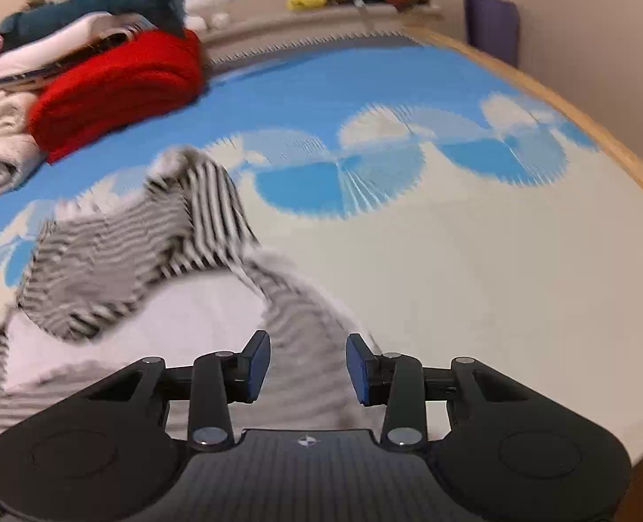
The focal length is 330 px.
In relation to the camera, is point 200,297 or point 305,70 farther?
point 305,70

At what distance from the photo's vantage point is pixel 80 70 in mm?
650

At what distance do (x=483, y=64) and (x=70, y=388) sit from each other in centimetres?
114.0

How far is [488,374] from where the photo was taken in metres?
0.080

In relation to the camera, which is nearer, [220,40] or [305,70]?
[305,70]

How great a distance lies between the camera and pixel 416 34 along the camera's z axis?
106.0 cm

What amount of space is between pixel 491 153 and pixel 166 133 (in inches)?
27.90

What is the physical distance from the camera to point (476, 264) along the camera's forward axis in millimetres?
318

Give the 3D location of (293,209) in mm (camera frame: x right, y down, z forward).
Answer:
(-35, -67, 420)

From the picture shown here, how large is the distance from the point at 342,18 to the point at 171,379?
145.9 cm

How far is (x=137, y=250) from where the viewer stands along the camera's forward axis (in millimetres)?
369

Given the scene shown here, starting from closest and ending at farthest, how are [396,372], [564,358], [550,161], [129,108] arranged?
[396,372]
[564,358]
[550,161]
[129,108]

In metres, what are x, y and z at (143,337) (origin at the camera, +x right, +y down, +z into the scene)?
(-0.188, 0.081, 0.306)

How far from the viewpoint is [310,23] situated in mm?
1090

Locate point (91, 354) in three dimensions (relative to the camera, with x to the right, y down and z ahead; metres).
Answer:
(-0.260, 0.106, 0.296)

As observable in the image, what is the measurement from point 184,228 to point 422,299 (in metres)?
0.285

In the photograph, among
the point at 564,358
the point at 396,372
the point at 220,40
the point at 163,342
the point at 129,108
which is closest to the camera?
the point at 396,372

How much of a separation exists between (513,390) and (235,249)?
34.1cm

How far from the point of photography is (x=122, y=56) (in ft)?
2.195

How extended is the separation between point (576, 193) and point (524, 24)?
98.5cm

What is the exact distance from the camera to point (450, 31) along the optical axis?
1078mm

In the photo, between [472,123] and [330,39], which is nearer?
[472,123]

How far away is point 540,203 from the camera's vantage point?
0.364 m
